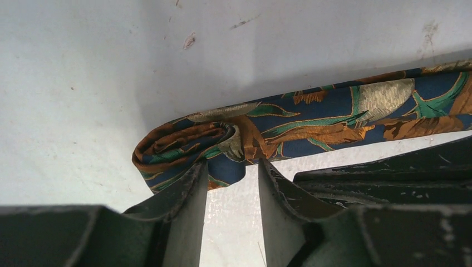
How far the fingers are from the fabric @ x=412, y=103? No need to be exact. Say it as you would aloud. One hundred twenty-five millimetres.
